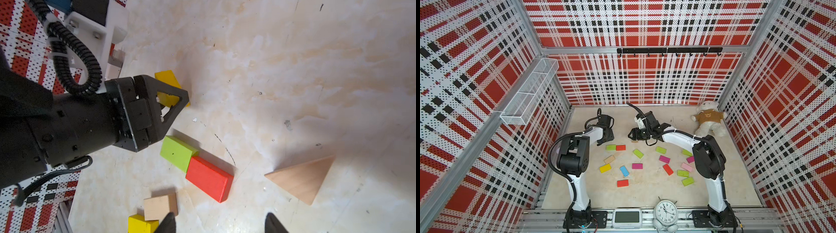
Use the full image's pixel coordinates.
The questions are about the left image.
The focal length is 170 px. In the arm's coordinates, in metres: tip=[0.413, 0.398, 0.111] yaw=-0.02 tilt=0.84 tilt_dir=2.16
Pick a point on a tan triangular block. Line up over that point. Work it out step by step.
Tan triangular block: at (302, 179)
Spot straight below the gripper: (268, 197)
Gap right in the picture ≈ 0.037 m
Gap up in the picture ≈ 0.021 m
Picture right, in the arm's axes = (cos(yaw), sin(yaw)) = (cos(-0.02), sin(-0.02)) = (1.000, -0.020)
Picture up, in the arm's axes = (-sin(yaw), cos(yaw)) = (0.020, 1.000)
Move = gap right * picture right + gap up * picture up = 0.037 * (1.000, -0.020) + 0.021 * (0.020, 1.000) = (0.037, 0.020) m
New position = tip + move = (0.413, 0.398) + (0.037, 0.020) = (0.450, 0.418) m
Distance to move = sqrt(0.037^2 + 0.020^2) = 0.042 m
Already lined up (within 0.02 m)? 0.042 >= 0.02, so no
